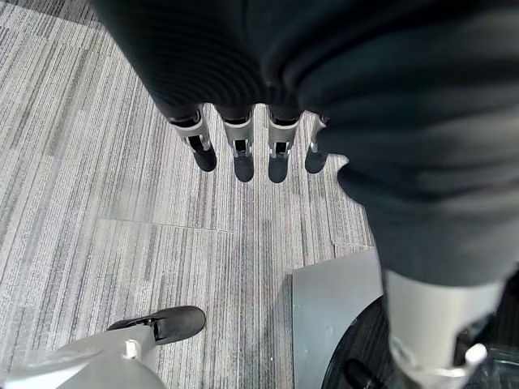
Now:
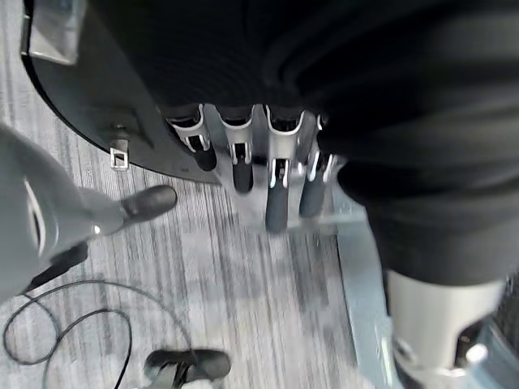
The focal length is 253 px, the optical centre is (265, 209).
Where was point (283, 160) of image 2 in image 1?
moved
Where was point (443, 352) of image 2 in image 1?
on the gripper
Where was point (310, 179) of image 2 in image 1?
moved
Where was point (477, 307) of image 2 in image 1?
on the gripper
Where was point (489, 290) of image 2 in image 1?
on the gripper
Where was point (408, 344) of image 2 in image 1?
on the gripper
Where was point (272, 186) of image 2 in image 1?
moved
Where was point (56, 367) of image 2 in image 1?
out of view
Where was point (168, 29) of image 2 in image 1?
on the gripper
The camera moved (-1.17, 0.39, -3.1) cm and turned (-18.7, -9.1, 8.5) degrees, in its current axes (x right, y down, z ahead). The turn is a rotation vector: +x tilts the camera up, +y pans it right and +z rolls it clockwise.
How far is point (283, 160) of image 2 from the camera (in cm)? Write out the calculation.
Same point in image 1: it moved, so can't triangulate
Depth ≈ 16.1 cm
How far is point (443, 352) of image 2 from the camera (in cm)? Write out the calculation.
Same point in image 1: it moves with the camera, so can't triangulate
Depth ≈ 8.4 cm
